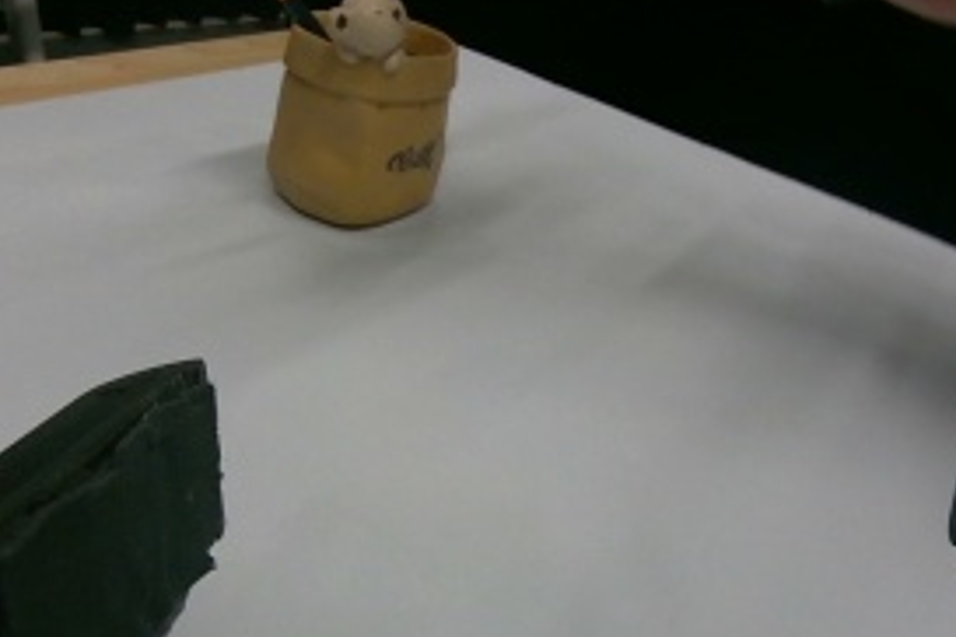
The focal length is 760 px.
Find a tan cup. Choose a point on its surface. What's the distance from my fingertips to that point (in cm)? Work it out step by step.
Where the fingertips would meet: pixel (579, 418), depth ≈ 11.4 cm
Tan cup: pixel (358, 141), depth ≈ 32.8 cm
Ahead = object depth - fingertip depth = 32.8 - 11.4 = 21.4 cm
Right of the fingertips ≈ -7.7 cm
Down from the fingertips ≈ -10.5 cm
Distance = √(ahead² + right² + down²) = √(21.4² + (-7.7)² + (-10.5)²) = 25.0 cm
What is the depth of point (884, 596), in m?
0.24
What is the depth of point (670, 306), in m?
0.36
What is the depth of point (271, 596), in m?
0.20
